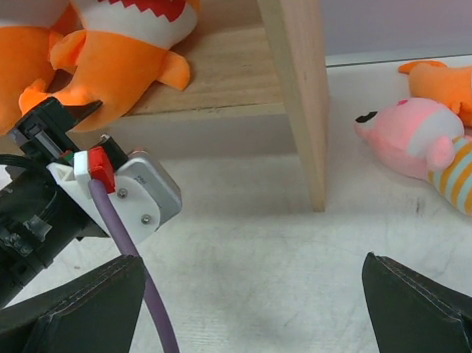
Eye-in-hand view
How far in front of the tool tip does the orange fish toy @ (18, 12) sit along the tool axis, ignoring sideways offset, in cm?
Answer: Something like 31.4 centimeters.
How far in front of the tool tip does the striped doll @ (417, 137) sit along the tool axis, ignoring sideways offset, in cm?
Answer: Something like 26.3 centimeters.
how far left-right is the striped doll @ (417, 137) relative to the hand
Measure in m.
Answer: Probably 0.187 meters to the right.
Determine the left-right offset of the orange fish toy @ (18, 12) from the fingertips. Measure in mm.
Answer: Something like 228 millimeters to the left.
